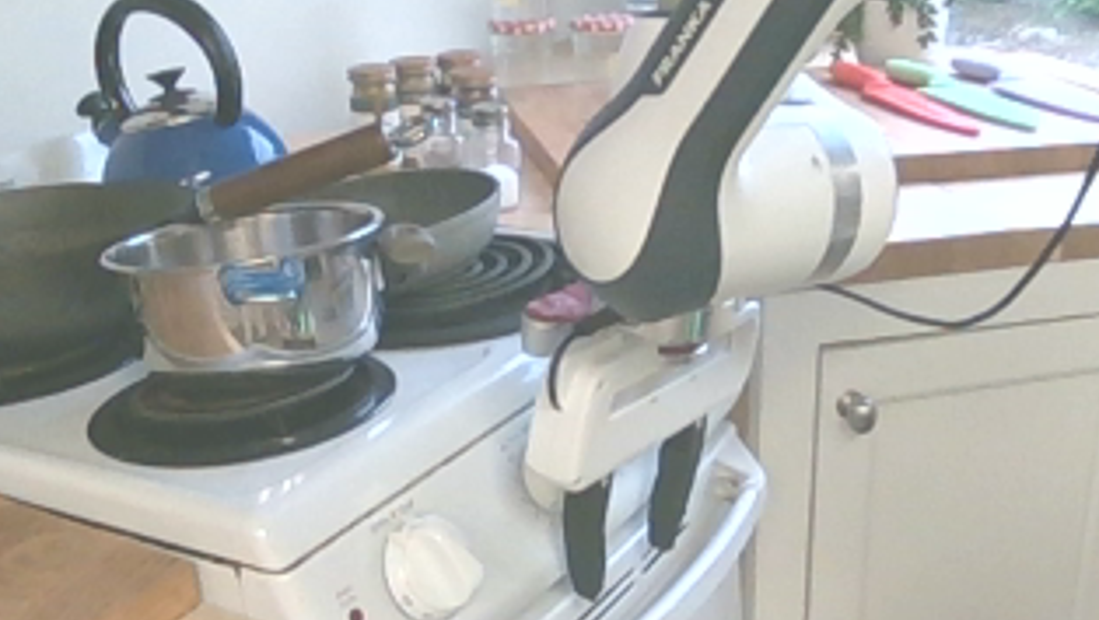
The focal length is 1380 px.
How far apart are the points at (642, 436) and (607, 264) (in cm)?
19.3
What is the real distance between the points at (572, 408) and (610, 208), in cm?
15.2
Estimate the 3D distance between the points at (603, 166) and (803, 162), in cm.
9.7
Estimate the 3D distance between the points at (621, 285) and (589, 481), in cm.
18.8
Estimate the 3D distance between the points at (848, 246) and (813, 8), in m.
0.16
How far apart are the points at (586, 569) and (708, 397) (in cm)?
13.2
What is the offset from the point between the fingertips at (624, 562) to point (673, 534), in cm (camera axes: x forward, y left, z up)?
2.0, -3.3, 1.6
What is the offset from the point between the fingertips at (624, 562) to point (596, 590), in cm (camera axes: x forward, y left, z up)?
-4.4, 2.0, -1.1
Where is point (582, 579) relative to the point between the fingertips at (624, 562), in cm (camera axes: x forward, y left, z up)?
-4.1, 2.8, -0.5
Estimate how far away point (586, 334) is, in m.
0.75
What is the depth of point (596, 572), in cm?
83.4
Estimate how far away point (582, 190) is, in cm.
64.3
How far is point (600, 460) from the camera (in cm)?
77.8
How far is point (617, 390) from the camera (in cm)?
77.5
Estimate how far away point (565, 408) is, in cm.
75.1
